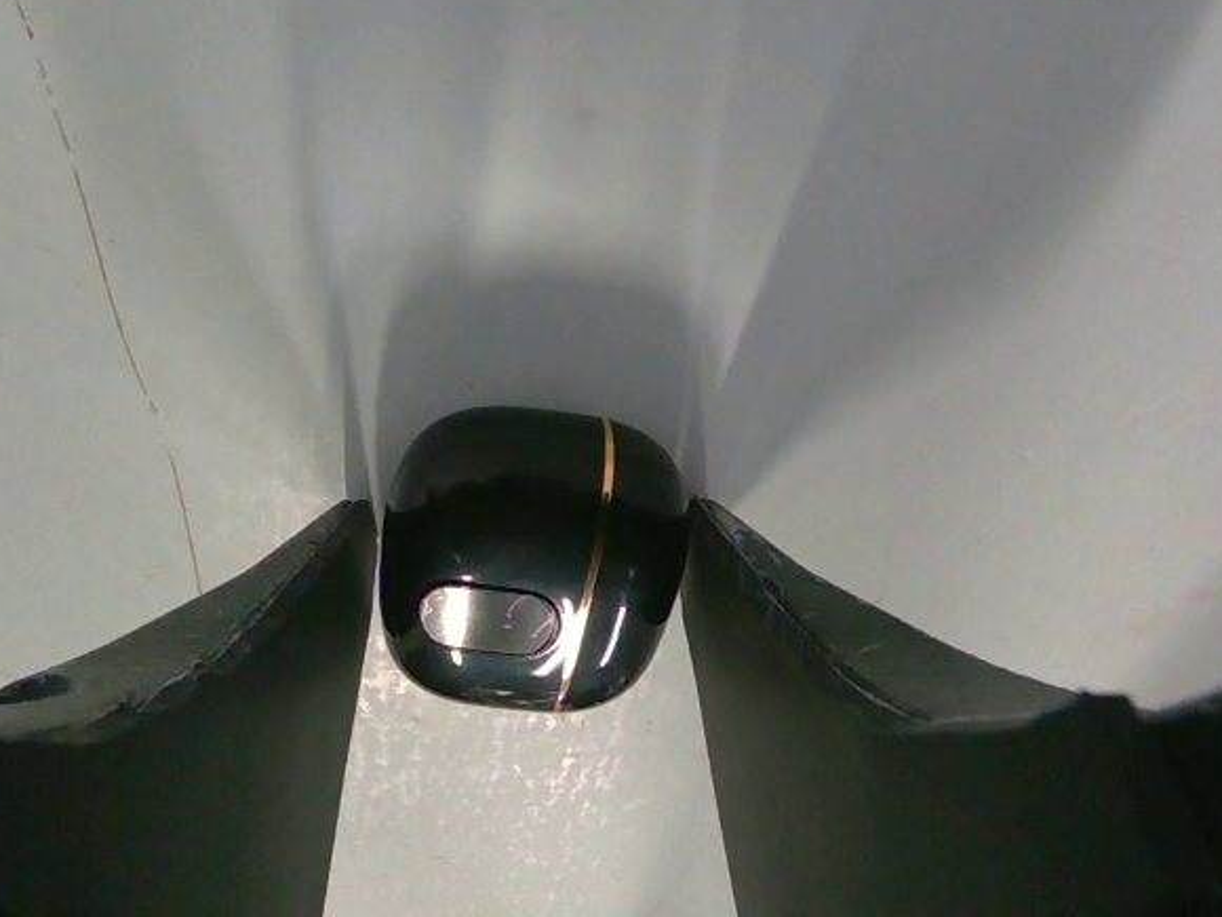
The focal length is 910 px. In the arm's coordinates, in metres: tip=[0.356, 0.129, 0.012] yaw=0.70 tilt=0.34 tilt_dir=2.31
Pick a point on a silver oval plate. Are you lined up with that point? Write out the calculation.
Silver oval plate: at (489, 620)
Where the gripper would land: (526, 518)
Error right in the image ≈ -0.005 m
Error up in the image ≈ 0.000 m
Image right, in the arm's axes = (cos(yaw), sin(yaw)) = (cos(0.70), sin(0.70)) = (0.765, 0.644)
Image up, in the arm's axes = (-sin(yaw), cos(yaw)) = (-0.644, 0.765)
Move = error right × image right + error up × image up = -0.005 × (0.765, 0.644) + 0.000 × (-0.644, 0.765) = (-0.004, -0.003) m
Goal = tip + move = (0.356, 0.129) + (-0.004, -0.003) = (0.352, 0.126) m
Distance to move = √((-0.004)² + (-0.003)²) = 0.005 m
Lined up (within 0.02 m)? 0.005 < 0.02, so yes
